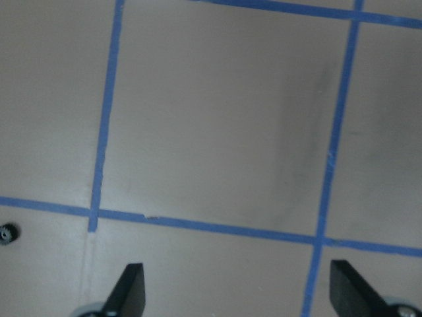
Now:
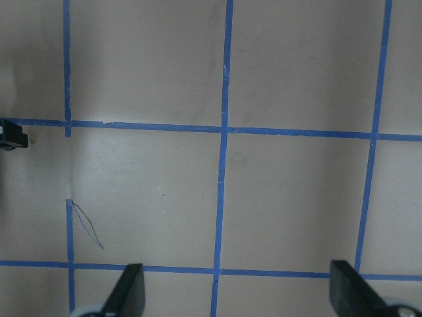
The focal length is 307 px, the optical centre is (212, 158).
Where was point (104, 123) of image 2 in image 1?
[146, 217]
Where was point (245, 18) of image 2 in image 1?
[366, 88]
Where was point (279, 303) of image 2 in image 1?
out of view
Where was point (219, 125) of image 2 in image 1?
[313, 234]
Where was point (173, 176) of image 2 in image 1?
[238, 300]
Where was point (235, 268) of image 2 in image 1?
out of view
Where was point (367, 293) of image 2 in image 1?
on the gripper
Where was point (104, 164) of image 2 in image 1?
hidden
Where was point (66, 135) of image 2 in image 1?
[90, 229]
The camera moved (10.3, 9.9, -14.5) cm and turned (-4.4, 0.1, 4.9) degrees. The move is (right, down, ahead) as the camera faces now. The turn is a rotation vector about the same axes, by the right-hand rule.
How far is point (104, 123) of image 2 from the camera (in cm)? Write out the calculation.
Same point in image 1: (146, 217)
Lens distortion: small
Corrected for the turn = (146, 217) rotated by (4.4, -0.1, -4.9) degrees = (150, 198)
Disparity in y = 198 - 123 = 75 px
Pixels from centre = 198 - 158 = 40 px
Depth = (focal length * move down - pixels from centre * move ahead) / disparity = (307 * 9.9 - 40 * (-14.5)) / 75 = (3039.3 - (-580)) / 75 = 3619.3 / 75 = 48.3 cm
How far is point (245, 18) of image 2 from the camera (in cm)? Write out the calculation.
Same point in image 1: (366, 88)
Lens distortion: small
Corrected for the turn = (366, 88) rotated by (4.4, -0.1, -4.9) degrees = (361, 50)
Disparity in x = 361 - 245 = 116 px
Pixels from centre = 361 - 212 = 149 px
Depth = (focal length * move right - pixels from centre * move ahead) / disparity = (307 * 10.3 - 149 * (-14.5)) / 116 = (3162.1 - (-2160.5)) / 116 = 5322.6 / 116 = 45.9 cm
